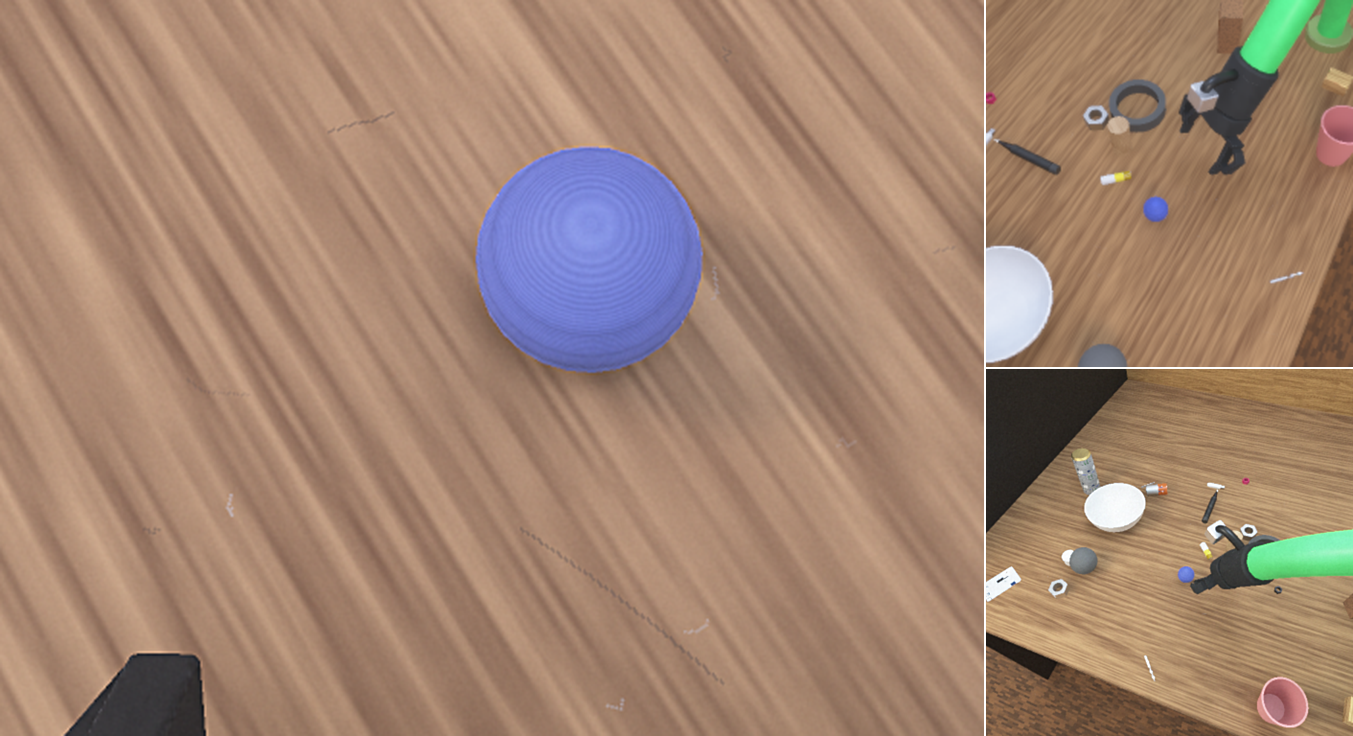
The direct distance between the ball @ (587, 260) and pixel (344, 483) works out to seven centimetres.
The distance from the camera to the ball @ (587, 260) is twenty-one centimetres.
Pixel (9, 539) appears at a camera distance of twenty-five centimetres.
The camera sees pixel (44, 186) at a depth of twenty-six centimetres.
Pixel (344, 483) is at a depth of twenty-five centimetres.
